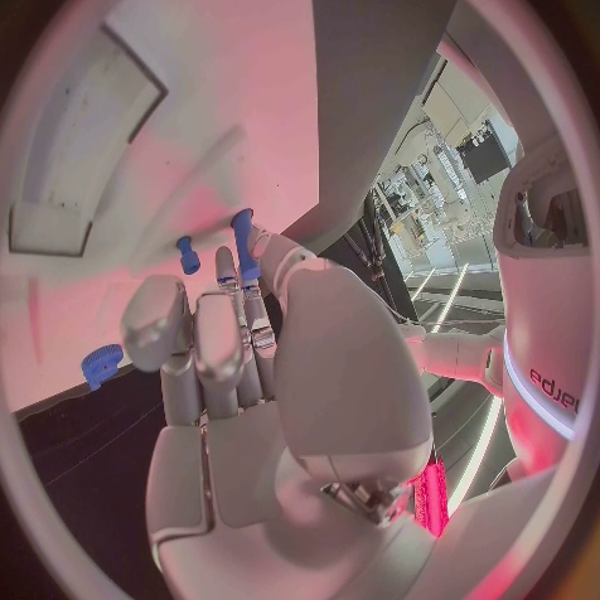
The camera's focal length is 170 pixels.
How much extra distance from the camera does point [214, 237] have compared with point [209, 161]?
5.7 centimeters.
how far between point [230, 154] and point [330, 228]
36.5 centimeters.
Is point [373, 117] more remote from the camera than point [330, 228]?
No.
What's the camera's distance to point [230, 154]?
7.9 centimeters.
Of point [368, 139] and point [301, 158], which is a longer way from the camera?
Point [368, 139].
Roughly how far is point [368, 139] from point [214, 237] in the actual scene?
18.8 centimeters.
